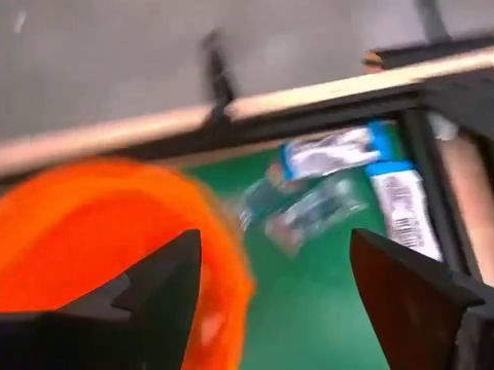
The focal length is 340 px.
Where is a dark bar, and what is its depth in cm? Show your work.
Pixel: (451, 231)
Endpoints: (427, 200), (452, 192)
Size in the image = sqrt((452 - 427)**2 + (200 - 192)**2) = 26 px
Real size ~ 2.0 cm
Depth = focal length * real size / size in the image = 340 * 2.0 / 26 = 26.2 cm
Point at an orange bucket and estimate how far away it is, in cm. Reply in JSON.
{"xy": [77, 224], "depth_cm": 18.5}
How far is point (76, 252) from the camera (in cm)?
18.8
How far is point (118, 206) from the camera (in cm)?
18.1
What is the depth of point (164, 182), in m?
0.177
